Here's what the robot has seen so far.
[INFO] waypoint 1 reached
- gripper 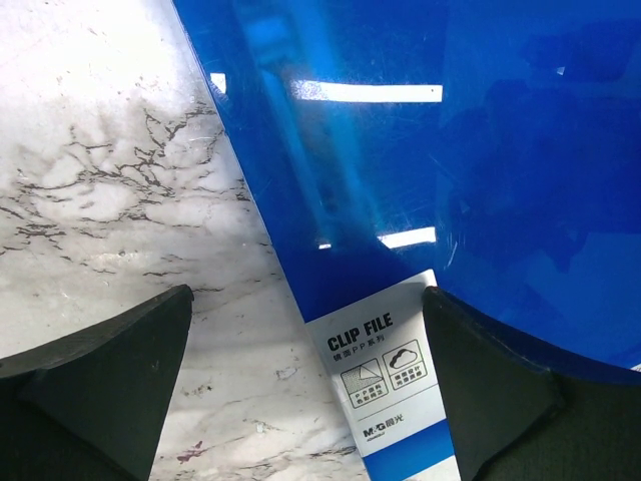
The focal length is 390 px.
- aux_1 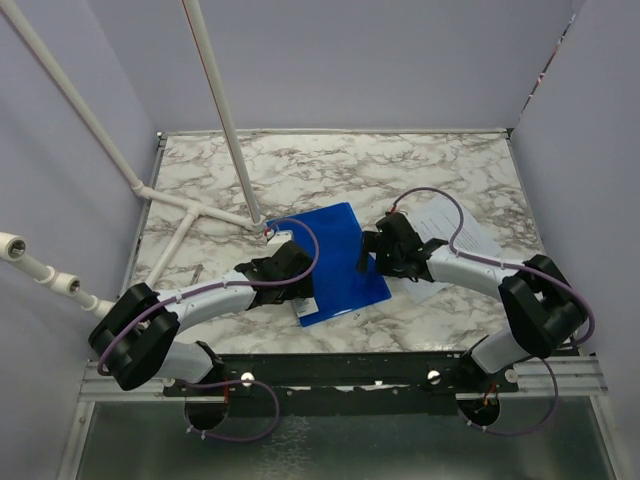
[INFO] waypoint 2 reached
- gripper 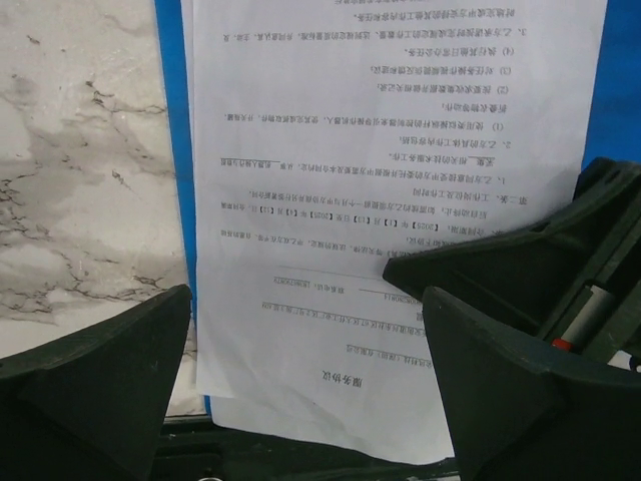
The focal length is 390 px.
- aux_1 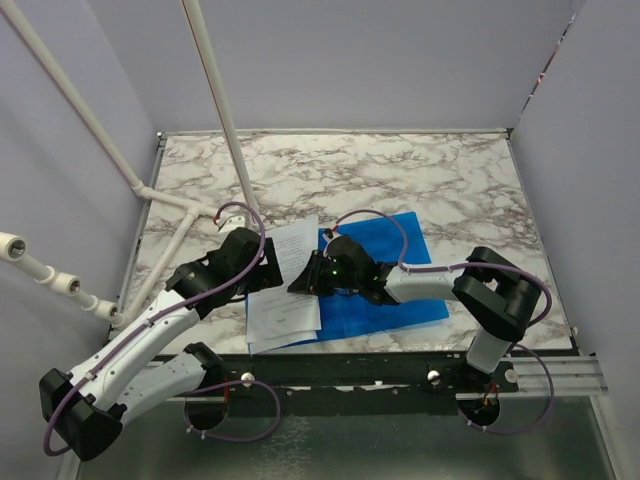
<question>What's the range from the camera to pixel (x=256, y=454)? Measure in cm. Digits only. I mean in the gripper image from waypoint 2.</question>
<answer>30.4</answer>
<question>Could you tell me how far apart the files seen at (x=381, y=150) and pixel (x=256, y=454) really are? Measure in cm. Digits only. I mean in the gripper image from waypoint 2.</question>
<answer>24.7</answer>
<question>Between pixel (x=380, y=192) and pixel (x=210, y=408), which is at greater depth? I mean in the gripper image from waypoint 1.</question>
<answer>pixel (x=210, y=408)</answer>
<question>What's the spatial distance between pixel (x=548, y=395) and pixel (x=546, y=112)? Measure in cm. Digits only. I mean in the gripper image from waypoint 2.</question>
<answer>16.5</answer>
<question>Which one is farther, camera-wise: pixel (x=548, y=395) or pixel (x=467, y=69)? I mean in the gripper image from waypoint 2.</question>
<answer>pixel (x=467, y=69)</answer>
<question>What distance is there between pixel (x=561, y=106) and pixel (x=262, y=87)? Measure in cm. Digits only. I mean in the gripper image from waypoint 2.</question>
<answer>16.0</answer>
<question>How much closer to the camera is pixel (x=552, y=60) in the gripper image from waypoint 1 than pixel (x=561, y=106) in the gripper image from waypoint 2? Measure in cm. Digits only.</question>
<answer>3.8</answer>
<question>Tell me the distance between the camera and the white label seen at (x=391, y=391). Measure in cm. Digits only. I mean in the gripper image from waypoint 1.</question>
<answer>15.8</answer>
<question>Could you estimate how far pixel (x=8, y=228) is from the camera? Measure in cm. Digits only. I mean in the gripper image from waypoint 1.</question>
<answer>13.5</answer>
